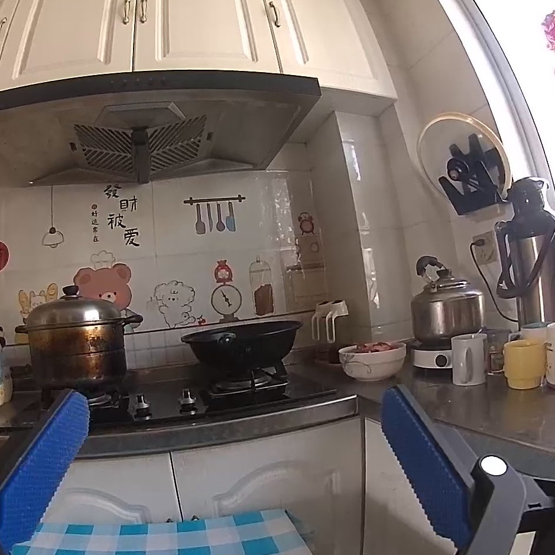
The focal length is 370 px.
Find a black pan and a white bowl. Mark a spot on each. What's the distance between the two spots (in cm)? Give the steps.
Black pan: pixel (246, 347), depth ≈ 84.1 cm
White bowl: pixel (371, 366), depth ≈ 77.8 cm
Offset in the image plane ≈ 28.6 cm
Depth offset = 84.1 - 77.8 = 6.3 cm
Straight-line distance = sqrt(offset in the image plane^2 + depth offset^2) = sqrt(28.6^2 + 6.3^2) = 29.3 cm
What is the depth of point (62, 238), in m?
1.13
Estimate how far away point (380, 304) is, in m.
1.05
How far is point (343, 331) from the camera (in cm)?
108.8
